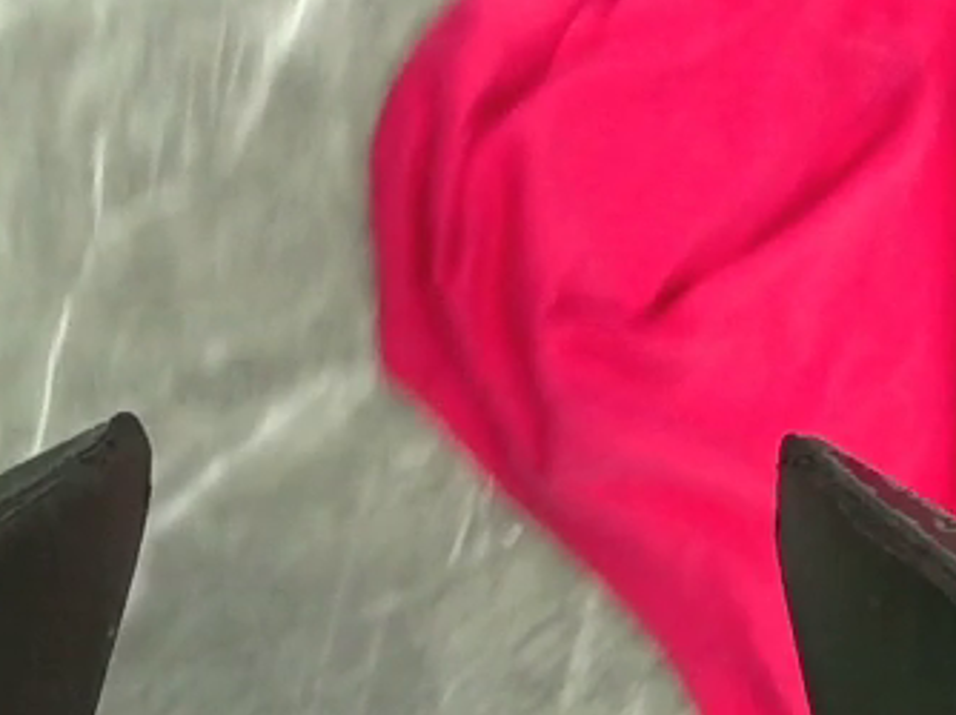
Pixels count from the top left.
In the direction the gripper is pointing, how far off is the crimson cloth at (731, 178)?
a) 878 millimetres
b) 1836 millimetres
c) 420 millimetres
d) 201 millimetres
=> d
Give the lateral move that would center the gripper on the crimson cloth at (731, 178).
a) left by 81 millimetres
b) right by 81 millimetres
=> b
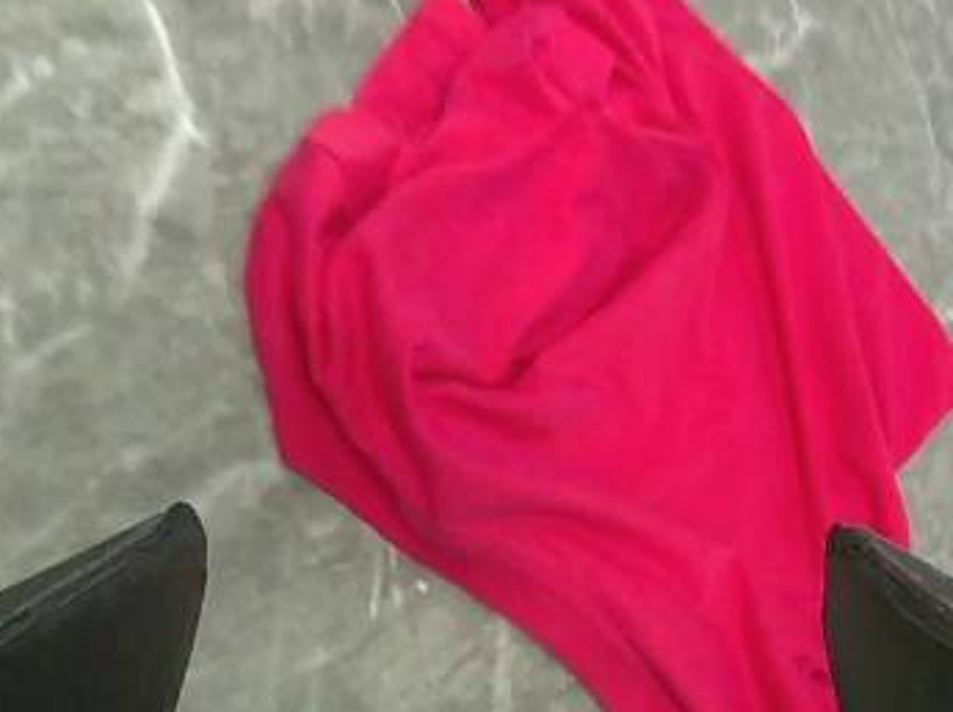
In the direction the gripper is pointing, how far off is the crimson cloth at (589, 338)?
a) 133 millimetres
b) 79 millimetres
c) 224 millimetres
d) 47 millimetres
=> c
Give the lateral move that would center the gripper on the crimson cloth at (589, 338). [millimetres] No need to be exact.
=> right by 18 millimetres
